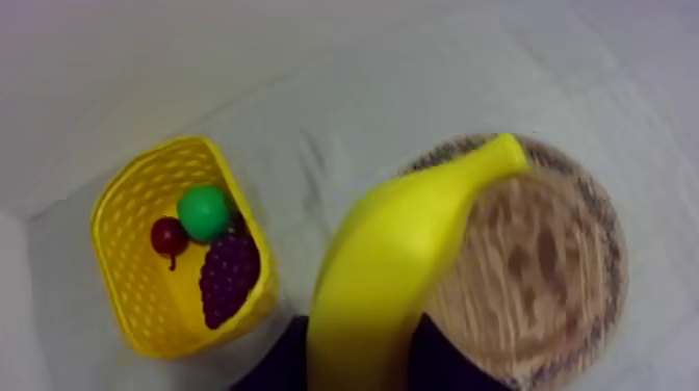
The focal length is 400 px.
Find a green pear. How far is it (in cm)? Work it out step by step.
Location: (205, 211)
Opposite edges: (192, 187), (216, 236)
Size in pixels = √((216 − 192)² + (236 − 187)²) = 55 px
Physical size ≈ 6.5 cm
Distance = focal length × physical size / size in pixels = 400 × 6.5 / 55 = 47.3 cm
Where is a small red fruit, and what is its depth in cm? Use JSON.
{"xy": [169, 236], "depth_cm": 45.9}
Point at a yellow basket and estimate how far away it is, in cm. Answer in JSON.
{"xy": [125, 282], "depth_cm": 39.3}
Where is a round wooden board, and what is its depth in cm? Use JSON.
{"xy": [545, 277], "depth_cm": 43.5}
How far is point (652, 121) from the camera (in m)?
0.476
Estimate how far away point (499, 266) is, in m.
0.448
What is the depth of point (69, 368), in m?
0.455
